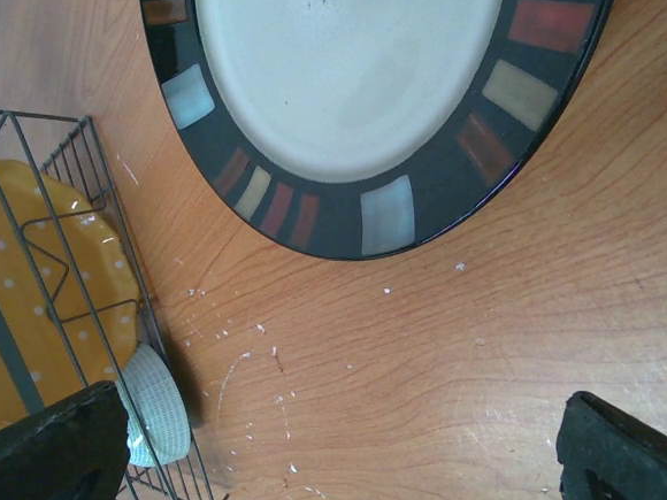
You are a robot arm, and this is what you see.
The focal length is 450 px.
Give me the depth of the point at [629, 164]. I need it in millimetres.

139 mm

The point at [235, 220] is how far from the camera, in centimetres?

28.3 cm

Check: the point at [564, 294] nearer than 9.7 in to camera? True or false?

True

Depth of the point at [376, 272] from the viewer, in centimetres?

21.9 cm

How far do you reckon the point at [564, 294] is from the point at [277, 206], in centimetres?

13.0 cm

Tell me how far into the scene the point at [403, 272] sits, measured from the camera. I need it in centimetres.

20.9 cm

